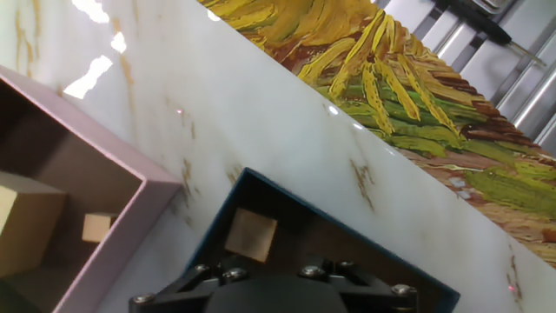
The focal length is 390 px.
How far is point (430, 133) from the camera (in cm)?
30.9
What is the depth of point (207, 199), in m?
0.312
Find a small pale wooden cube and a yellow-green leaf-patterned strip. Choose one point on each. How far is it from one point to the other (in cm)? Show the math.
Small pale wooden cube: at (250, 235), depth: about 28.4 cm
Yellow-green leaf-patterned strip: at (417, 96), depth: about 31.2 cm
Difference in the image plane: about 16.7 cm
Depth difference = 31.2 - 28.4 = 2.8 cm
Distance = sqrt(difference in the image plane^2 + depth difference^2) = sqrt(16.7^2 + 2.8^2) = 16.9 cm
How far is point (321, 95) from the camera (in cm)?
31.6
